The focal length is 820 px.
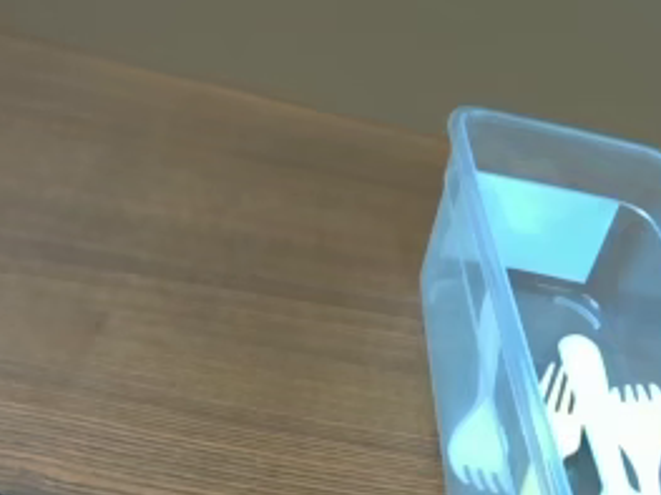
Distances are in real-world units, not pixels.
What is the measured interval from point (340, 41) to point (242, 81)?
0.081 metres

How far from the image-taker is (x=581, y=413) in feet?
1.265

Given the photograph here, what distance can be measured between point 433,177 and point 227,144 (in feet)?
0.470

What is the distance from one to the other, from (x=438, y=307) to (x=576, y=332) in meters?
0.093

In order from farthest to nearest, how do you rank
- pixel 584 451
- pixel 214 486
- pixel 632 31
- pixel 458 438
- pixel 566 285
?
pixel 632 31 → pixel 566 285 → pixel 584 451 → pixel 458 438 → pixel 214 486

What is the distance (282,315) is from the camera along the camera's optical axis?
409mm

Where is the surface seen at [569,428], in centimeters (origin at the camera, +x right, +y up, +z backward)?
(11.2, -8.5, -37.3)

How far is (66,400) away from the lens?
0.335 meters

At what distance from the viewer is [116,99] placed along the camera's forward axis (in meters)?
0.568

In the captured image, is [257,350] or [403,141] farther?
[403,141]

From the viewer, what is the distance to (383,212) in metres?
0.516

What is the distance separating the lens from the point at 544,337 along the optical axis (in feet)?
1.429

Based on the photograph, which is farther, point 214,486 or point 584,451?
point 584,451

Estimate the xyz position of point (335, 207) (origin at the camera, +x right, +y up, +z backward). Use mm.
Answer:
(5, 25, -509)

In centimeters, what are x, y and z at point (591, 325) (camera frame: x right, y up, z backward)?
(15.1, -4.5, -45.6)

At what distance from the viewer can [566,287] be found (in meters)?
0.473

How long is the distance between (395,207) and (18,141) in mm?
227

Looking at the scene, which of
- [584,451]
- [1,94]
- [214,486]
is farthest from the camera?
[1,94]

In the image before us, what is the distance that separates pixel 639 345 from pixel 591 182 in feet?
0.326

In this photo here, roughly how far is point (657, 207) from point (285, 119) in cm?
27.9

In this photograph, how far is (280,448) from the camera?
33.5cm

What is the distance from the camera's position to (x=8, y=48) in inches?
23.55

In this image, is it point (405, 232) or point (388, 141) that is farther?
point (388, 141)
